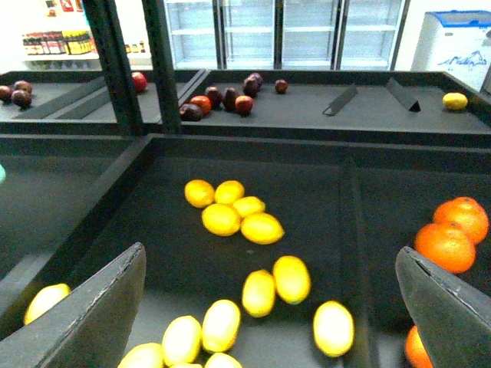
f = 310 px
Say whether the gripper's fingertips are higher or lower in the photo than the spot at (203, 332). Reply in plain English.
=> In the photo, the gripper's fingertips appear higher than the spot at (203, 332).
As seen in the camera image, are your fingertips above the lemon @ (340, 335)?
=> Yes.
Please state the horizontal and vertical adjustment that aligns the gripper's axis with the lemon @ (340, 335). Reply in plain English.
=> The gripper should go 12.7 centimeters to the right and 33.4 centimeters down.
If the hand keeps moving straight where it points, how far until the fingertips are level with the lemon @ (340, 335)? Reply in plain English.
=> The lemon @ (340, 335) is 19.7 centimeters ahead.
